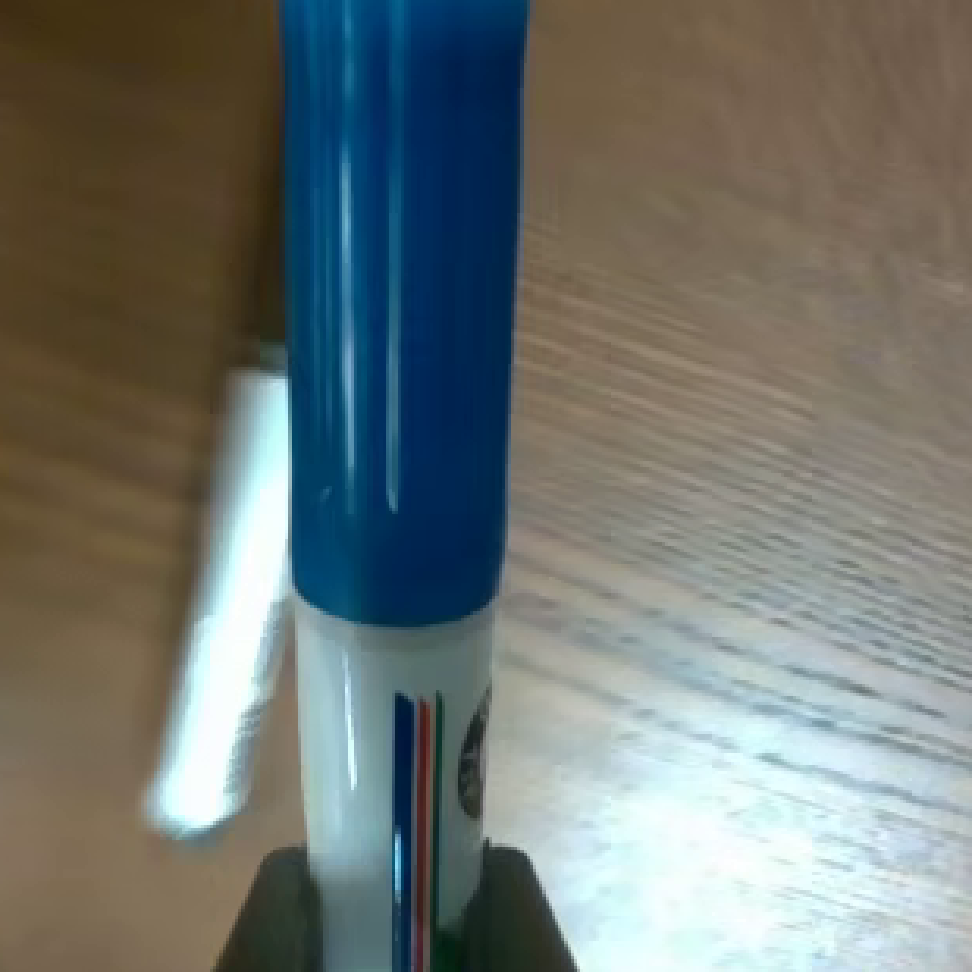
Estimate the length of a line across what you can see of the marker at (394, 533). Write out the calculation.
Real size ≈ 1.4 cm
Opposite edges: (293, 533), (503, 533)
Apparent size = 503 - 293 = 210 px
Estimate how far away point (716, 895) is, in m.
0.217
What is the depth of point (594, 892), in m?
0.219
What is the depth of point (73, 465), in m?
0.192
